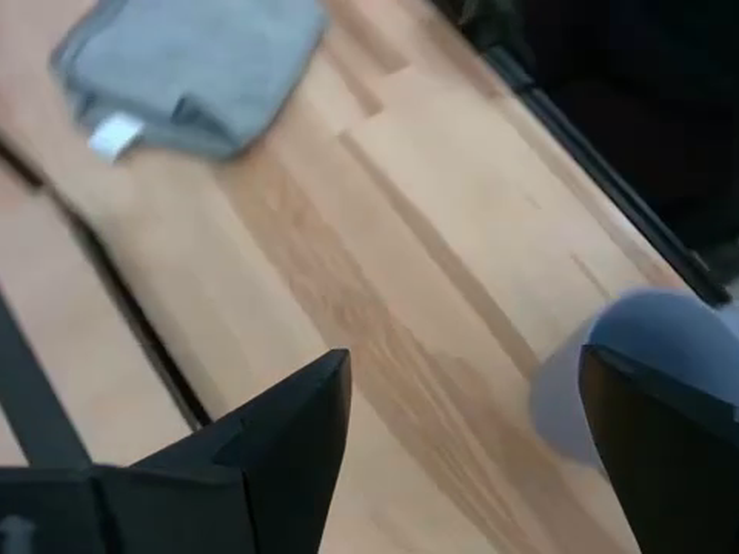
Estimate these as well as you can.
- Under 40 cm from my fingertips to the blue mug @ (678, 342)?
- Yes
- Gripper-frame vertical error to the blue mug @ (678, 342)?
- 6.7 cm down
